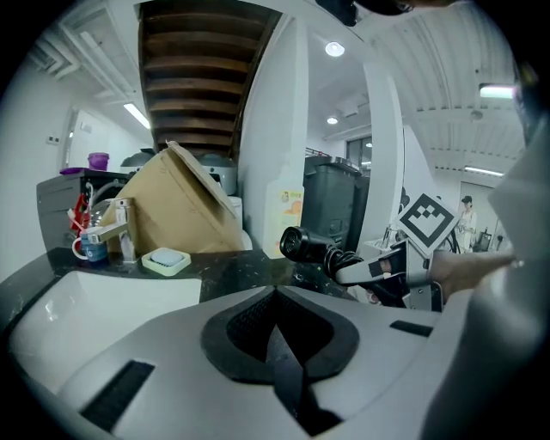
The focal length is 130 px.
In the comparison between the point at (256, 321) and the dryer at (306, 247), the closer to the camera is the point at (256, 321).
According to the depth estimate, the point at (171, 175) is 25.6 cm from the camera.
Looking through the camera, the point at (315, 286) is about 26.2 cm away.
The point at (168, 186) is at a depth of 26.4 cm.
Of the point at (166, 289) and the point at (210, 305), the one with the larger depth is the point at (166, 289).
